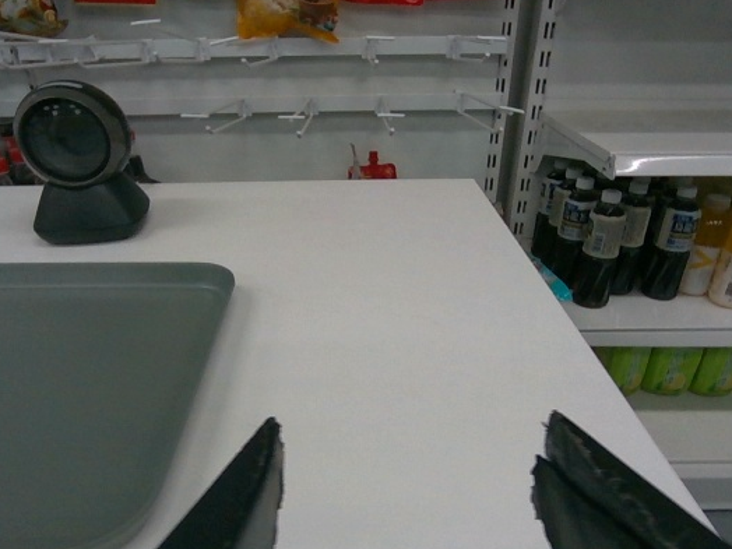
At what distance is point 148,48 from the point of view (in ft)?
3.350

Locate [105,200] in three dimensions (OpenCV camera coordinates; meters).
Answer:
(-0.237, -0.067, 0.506)

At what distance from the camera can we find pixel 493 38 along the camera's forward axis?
41.79 inches

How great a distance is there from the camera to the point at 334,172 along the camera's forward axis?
3.839 ft

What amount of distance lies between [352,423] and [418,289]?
16.3 centimetres

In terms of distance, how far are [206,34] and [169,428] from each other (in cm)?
92.3

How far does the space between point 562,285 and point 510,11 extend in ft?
1.724

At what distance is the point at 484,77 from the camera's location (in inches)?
43.48

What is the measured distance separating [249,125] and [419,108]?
0.337m

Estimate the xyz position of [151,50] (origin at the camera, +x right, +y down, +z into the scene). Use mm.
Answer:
(-390, -405, 1024)

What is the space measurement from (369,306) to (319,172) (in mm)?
795

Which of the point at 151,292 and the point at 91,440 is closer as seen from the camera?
the point at 91,440

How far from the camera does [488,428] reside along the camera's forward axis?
0.301 meters

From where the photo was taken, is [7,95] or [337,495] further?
[7,95]

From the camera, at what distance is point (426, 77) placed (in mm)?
1092

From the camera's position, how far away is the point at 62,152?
19.54 inches

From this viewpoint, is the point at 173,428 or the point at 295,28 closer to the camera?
the point at 173,428

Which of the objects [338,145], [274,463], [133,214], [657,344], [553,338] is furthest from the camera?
[338,145]

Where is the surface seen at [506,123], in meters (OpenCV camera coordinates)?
(0.285, -0.307, 1.162)

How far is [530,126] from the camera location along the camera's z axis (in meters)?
1.151

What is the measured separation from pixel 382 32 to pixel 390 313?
0.792m

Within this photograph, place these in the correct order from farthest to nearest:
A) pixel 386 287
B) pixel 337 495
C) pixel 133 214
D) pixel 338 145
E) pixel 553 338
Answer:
pixel 338 145, pixel 133 214, pixel 386 287, pixel 553 338, pixel 337 495

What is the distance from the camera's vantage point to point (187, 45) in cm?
102.5
